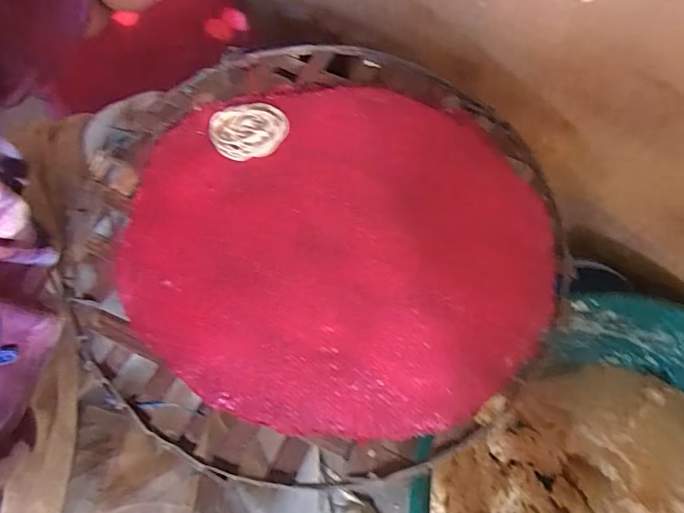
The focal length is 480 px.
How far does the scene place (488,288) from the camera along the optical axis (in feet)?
1.289

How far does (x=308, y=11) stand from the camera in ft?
2.379

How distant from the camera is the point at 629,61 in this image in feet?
1.387

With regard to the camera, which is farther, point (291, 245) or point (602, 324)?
point (602, 324)

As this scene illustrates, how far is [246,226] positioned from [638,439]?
0.486 m

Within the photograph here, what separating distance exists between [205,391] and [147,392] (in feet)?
0.153

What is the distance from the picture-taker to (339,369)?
369 mm

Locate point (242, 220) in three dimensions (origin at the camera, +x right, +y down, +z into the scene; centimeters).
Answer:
(-8.7, -3.2, 41.3)

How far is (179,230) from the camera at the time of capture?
1.333 feet

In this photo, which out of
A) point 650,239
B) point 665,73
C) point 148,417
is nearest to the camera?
point 148,417

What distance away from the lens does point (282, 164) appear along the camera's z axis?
1.439 feet

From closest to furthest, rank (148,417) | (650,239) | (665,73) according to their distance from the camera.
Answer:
(148,417), (665,73), (650,239)

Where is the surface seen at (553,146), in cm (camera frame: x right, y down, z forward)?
(24.6, -12.8, 55.4)

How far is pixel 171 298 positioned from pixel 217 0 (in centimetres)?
64.5

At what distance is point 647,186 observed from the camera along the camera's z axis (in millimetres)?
487

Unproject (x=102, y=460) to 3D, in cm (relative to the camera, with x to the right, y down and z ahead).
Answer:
(-21.1, 18.0, 41.9)

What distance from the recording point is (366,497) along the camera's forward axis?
581 mm

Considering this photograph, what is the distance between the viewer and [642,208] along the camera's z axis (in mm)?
509

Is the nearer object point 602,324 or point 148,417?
point 148,417

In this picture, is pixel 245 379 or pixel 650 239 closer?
pixel 245 379

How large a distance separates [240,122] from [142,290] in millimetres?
179

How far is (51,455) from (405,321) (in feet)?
1.010

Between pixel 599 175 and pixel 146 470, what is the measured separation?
1.800 ft
